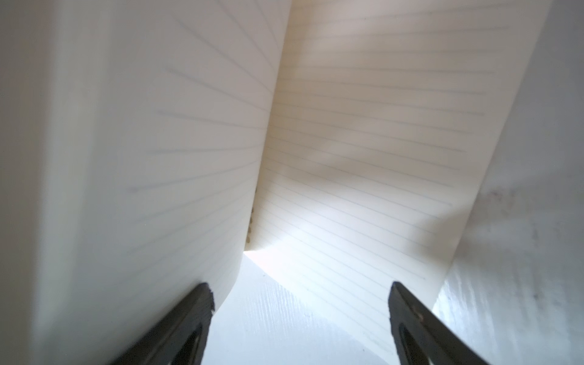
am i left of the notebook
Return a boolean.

True

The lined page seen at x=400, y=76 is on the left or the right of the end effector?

right

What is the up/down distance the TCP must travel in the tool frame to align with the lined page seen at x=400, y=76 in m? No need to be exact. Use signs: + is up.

+0.09

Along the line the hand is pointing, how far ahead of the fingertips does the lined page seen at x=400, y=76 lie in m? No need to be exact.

0.06

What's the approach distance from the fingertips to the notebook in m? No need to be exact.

0.07

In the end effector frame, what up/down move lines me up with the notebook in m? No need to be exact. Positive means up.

+0.07

